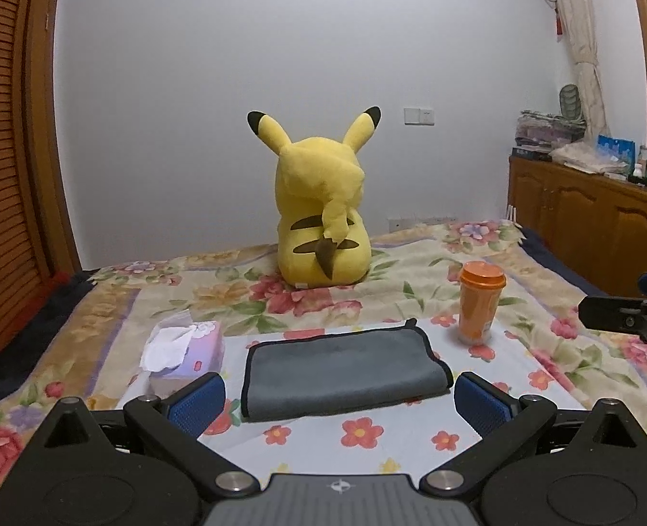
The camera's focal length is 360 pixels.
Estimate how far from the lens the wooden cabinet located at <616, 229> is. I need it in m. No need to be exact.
1.12 metres.
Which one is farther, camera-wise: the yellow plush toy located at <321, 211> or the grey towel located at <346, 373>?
The yellow plush toy.
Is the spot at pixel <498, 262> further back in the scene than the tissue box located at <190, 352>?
Yes.
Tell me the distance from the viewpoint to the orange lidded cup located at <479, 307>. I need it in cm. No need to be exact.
55 centimetres.
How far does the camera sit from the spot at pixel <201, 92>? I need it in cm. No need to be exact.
156 centimetres.
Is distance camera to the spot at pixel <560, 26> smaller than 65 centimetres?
No.
